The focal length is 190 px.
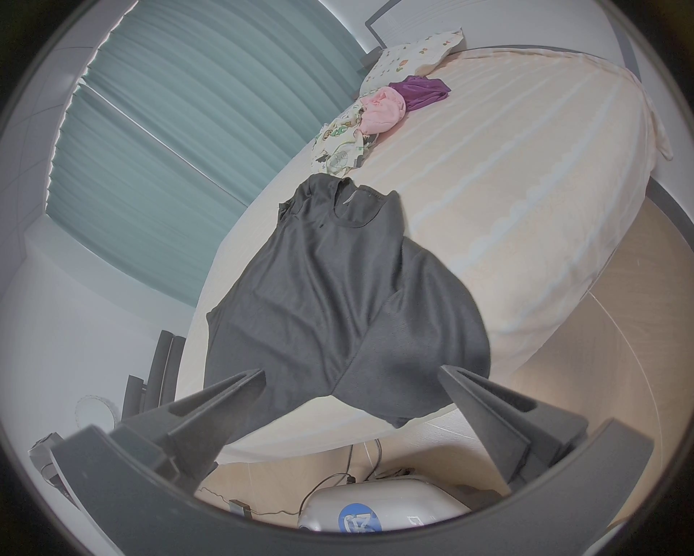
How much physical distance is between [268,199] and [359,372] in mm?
961

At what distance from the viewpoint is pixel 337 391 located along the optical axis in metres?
0.17

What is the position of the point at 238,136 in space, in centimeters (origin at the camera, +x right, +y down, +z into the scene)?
(-87.9, -115.4, 115.3)

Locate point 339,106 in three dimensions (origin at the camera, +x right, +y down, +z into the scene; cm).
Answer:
(-6.2, -146.8, 124.3)

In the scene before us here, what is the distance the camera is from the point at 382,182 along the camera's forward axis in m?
0.29

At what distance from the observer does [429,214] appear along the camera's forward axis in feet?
0.67

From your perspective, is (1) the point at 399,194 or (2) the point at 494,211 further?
(1) the point at 399,194

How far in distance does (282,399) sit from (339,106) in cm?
192.5

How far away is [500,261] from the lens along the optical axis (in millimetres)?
136

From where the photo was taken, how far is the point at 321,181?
0.40 m

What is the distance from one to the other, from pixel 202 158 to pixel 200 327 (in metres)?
1.44

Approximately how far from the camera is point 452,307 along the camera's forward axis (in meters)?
0.14

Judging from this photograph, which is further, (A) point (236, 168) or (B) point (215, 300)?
(A) point (236, 168)

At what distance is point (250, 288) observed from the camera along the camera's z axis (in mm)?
418

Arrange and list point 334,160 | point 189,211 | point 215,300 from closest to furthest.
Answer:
point 334,160 → point 215,300 → point 189,211

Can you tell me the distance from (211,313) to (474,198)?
724 millimetres

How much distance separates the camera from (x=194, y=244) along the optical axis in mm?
1658

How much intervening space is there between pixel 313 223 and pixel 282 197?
1.320ft

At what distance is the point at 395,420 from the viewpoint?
14.9 cm

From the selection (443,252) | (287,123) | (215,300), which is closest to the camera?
(443,252)

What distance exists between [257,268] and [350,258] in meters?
0.31

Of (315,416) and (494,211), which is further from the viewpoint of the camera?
(315,416)

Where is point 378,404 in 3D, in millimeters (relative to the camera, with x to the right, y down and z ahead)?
(28, 109, 144)
